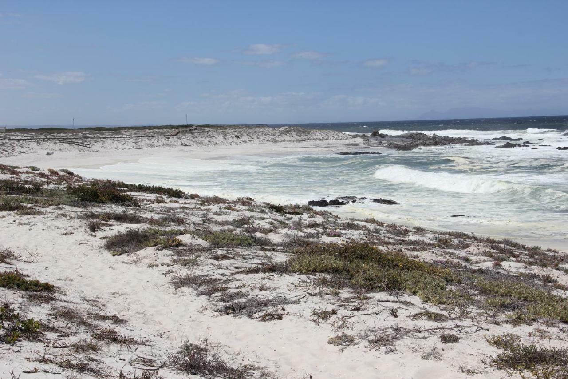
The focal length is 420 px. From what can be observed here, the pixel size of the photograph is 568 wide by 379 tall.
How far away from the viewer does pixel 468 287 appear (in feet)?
24.7

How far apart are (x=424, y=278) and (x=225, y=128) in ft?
239

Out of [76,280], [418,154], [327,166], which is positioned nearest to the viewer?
[76,280]

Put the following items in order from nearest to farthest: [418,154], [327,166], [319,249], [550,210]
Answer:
[319,249] → [550,210] → [327,166] → [418,154]

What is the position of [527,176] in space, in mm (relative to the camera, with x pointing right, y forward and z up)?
(16859, 28969, 891)

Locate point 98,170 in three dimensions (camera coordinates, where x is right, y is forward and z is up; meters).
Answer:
(-13.23, 29.80, 1.33)

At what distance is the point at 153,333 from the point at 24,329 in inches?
61.7

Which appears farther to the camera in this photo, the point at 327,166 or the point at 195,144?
the point at 195,144

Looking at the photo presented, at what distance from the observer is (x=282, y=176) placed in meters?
31.3

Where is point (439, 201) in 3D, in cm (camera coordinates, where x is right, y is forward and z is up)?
(791, 2120, -58)

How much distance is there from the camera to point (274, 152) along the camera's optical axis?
5428cm

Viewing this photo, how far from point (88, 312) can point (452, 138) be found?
2918 inches

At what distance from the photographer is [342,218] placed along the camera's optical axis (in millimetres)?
15703

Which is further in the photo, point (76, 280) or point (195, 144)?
point (195, 144)

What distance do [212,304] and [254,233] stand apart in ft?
15.6

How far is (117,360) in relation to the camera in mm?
4547

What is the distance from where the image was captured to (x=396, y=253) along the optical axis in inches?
384

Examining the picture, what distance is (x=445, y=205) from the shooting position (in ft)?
65.2

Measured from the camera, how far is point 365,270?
779 centimetres

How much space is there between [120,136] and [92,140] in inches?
239

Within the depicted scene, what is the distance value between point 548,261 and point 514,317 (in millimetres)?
5780

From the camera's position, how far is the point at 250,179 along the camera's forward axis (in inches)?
1151

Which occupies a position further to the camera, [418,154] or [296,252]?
[418,154]
